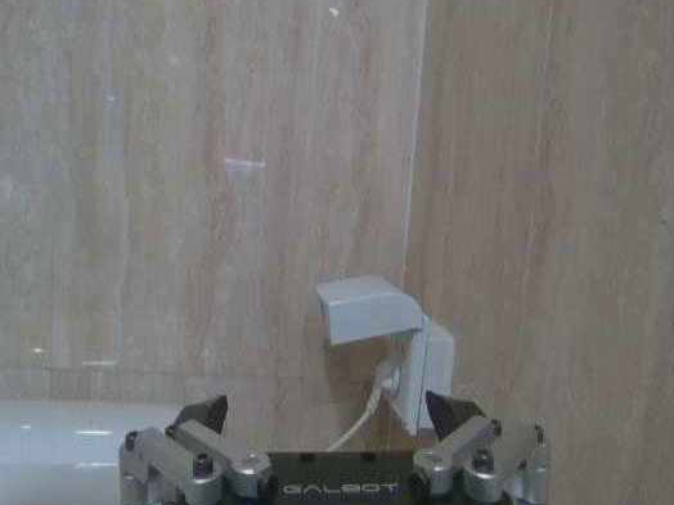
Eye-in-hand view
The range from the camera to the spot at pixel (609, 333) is 292 mm.
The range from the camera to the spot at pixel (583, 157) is 328 mm.
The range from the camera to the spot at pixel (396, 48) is 593 mm.
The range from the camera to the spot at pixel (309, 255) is 563 mm.
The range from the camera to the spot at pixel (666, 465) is 248 mm.
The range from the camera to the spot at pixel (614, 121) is 305 mm.
